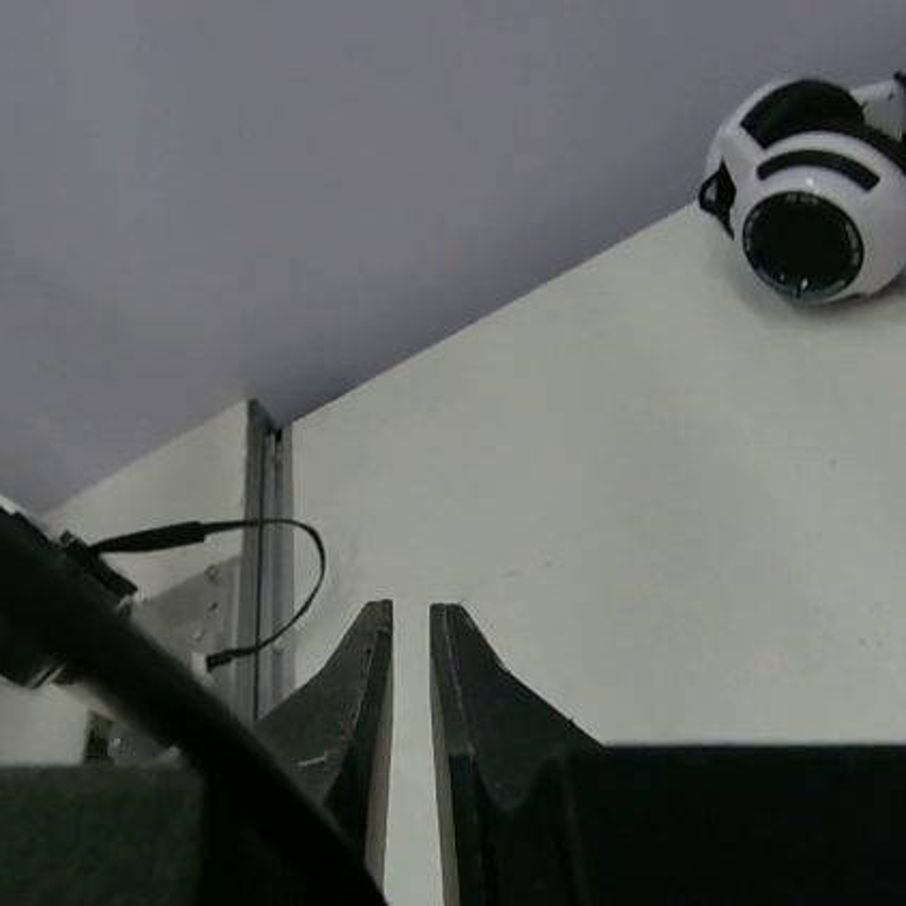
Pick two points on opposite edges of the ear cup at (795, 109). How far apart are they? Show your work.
Real size ≈ 6.6 cm
Edges: (742, 124), (850, 94)
Size in the image = sqrt((850 - 742)^2 + (124 - 94)^2) = 112 px
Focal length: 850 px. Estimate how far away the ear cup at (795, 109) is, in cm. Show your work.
Depth = focal length * real size / size in the image = 850 * 6.6 / 112 = 50.1 cm
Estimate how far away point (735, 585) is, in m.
0.40
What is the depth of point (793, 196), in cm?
43.1
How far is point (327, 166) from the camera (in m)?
0.62
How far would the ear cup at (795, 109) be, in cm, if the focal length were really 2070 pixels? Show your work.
Depth = focal length * real size / size in the image = 2070 * 6.6 / 112 = 122.0 cm
